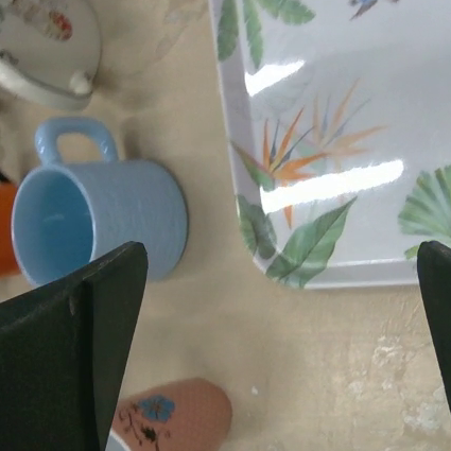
Q1. Which side of the blue mug is its near side to the gripper, left or right, as the camera sees it?
A1. Right

Q2. If the blue mug swapped spots with whatever lies at the centre of the frame, would the blue mug head right or left?
A2. Right

